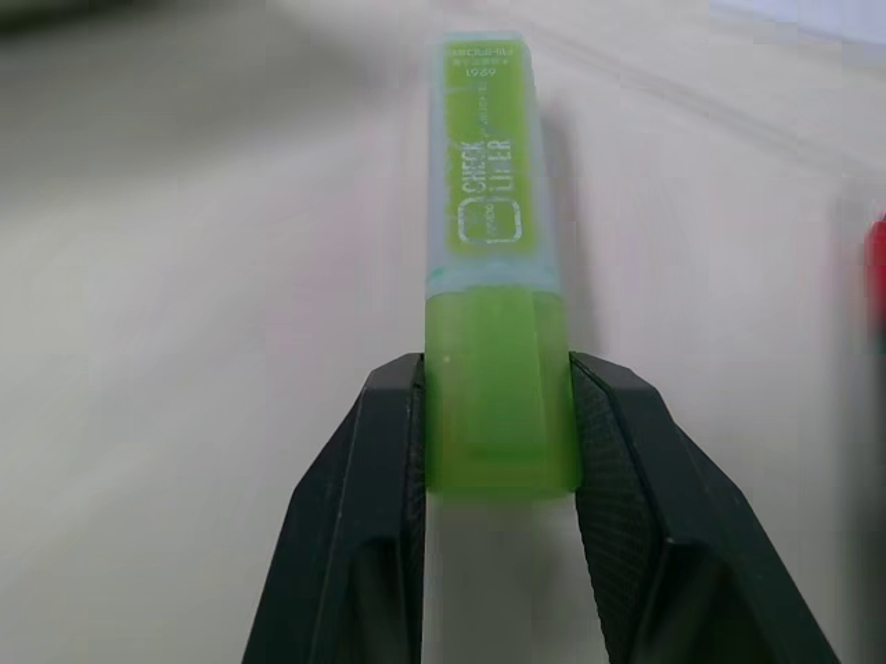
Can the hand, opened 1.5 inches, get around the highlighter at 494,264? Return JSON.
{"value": true}

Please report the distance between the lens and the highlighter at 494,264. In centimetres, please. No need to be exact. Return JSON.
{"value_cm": 10}

